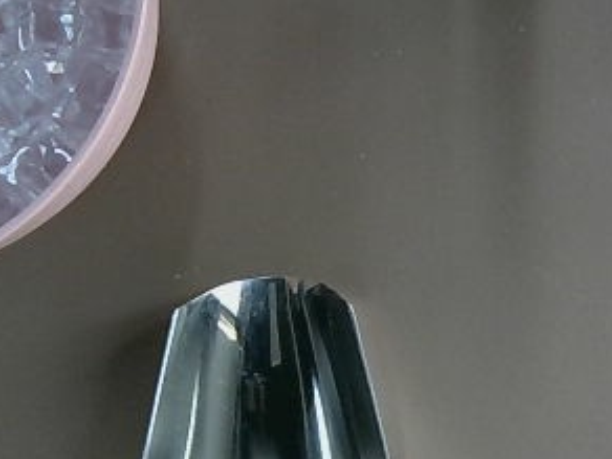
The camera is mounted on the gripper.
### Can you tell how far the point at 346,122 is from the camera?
15.6 in.

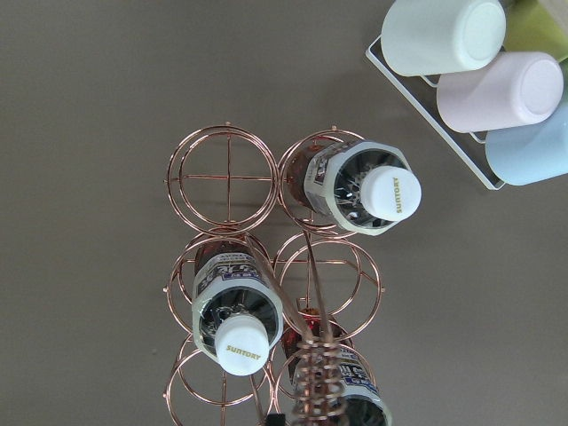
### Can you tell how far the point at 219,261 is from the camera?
12.7 in.

